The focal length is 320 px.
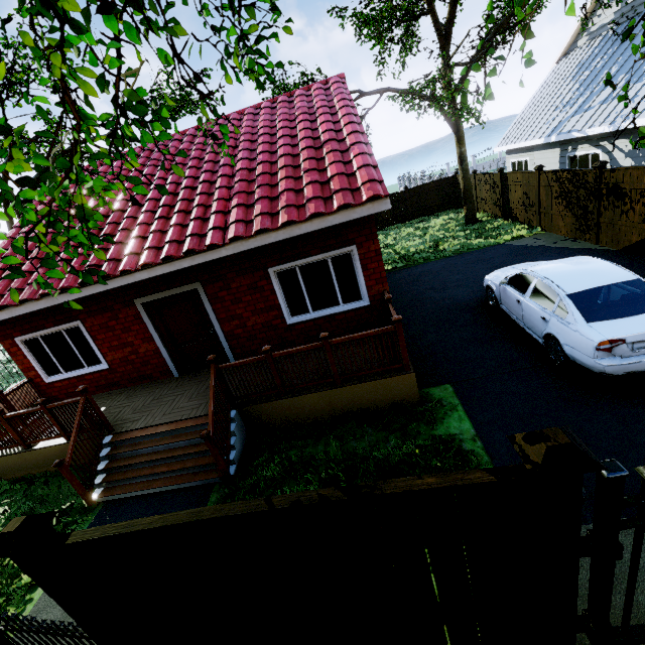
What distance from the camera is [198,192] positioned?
25.1 ft

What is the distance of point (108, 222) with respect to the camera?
8016mm

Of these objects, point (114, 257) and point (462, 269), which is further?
point (462, 269)

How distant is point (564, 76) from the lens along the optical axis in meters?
15.3

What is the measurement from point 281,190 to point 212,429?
15.9 feet

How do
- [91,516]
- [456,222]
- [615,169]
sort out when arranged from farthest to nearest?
1. [456,222]
2. [615,169]
3. [91,516]

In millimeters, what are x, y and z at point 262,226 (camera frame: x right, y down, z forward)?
(-1156, -1856, 6219)

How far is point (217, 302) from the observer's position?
301 inches

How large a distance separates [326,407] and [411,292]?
643 cm

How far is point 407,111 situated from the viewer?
12.5 meters

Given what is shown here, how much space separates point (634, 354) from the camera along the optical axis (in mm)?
4875

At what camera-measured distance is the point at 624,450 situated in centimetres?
428

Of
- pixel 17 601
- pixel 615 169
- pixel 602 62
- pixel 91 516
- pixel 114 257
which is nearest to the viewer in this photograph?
pixel 17 601

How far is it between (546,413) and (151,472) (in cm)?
702

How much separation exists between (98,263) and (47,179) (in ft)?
18.8

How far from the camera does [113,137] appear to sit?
266cm

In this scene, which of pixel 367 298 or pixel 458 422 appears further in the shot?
pixel 367 298

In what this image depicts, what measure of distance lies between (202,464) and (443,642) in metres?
4.54

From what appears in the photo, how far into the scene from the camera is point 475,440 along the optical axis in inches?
200

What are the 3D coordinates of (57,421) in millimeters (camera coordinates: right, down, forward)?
(-5646, 2119, 6883)

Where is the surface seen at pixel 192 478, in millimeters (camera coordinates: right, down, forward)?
(-2359, 2837, 5875)

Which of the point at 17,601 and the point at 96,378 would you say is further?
the point at 96,378

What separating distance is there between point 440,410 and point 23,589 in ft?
23.5
